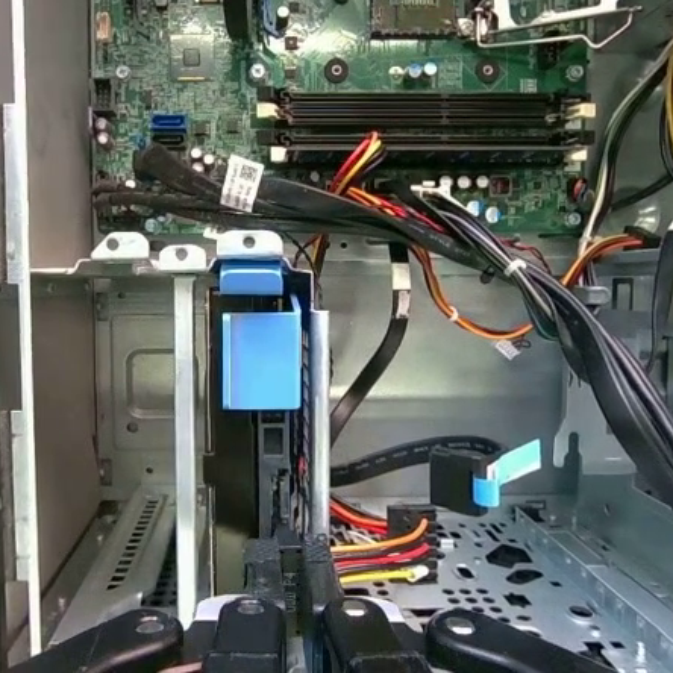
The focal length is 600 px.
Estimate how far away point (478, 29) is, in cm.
28.9
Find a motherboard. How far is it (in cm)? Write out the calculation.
Location: (269, 55)
Opposite edges: (93, 90), (585, 90)
Size in pixels = 585 − 93 = 492 px
Real size ≈ 24.1 cm
Distance from the camera = focal length × real size / size in pixels = 600 × 24.1 / 492 = 29.4 cm
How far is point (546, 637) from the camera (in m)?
0.211
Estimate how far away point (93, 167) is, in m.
0.296
